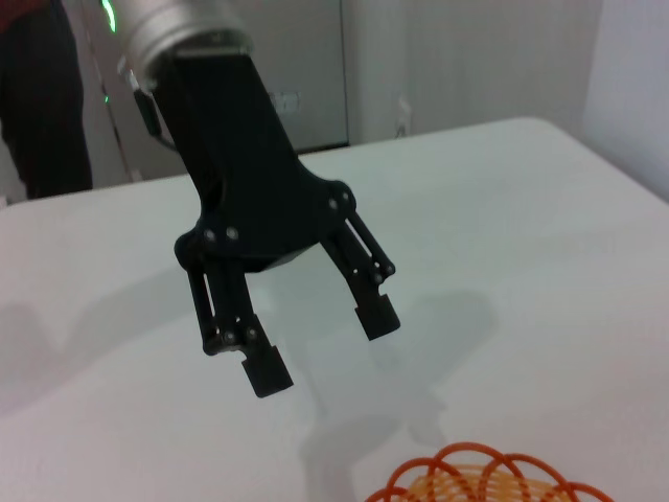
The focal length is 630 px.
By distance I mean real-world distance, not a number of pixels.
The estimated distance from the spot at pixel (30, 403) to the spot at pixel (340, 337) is 20 cm.
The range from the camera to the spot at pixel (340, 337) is 45 cm.
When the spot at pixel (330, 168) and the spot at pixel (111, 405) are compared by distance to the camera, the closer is the spot at pixel (111, 405).
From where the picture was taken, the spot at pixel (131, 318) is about 47 cm away.
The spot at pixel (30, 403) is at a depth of 41 cm.
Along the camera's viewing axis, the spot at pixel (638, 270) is 50 cm out.
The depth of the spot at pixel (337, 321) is 46 cm.
